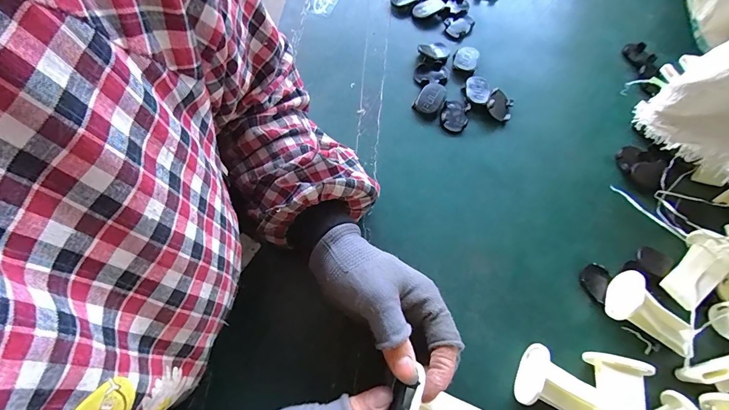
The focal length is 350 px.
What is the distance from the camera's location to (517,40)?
1.611ft

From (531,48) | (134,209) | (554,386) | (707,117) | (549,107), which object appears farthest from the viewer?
(531,48)

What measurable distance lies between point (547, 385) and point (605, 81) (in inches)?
15.44

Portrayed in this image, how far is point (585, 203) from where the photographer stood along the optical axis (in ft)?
1.242

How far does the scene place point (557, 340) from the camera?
0.320 metres

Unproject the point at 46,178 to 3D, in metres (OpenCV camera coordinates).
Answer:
(-0.121, -0.010, 0.133)

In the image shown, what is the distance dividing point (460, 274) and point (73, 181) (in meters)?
0.302

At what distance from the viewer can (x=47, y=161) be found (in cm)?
13.0

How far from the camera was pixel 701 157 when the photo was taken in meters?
0.336

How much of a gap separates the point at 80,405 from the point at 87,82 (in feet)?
0.424

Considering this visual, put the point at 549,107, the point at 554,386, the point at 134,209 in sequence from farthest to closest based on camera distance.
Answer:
the point at 549,107, the point at 554,386, the point at 134,209

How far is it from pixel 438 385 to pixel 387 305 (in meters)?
0.062

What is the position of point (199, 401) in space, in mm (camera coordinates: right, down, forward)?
(-135, 160, 286)

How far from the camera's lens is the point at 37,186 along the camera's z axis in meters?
0.131

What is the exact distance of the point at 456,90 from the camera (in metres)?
0.432

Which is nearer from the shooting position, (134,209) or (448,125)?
(134,209)

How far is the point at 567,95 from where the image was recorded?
0.457m

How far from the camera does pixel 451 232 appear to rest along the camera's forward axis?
0.361 metres

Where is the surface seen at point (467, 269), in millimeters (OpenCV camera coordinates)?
(101, 63, 345)

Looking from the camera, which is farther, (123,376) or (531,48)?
(531,48)

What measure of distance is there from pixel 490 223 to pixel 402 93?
0.618 ft

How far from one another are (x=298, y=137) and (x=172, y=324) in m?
0.189

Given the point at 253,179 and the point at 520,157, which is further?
the point at 520,157
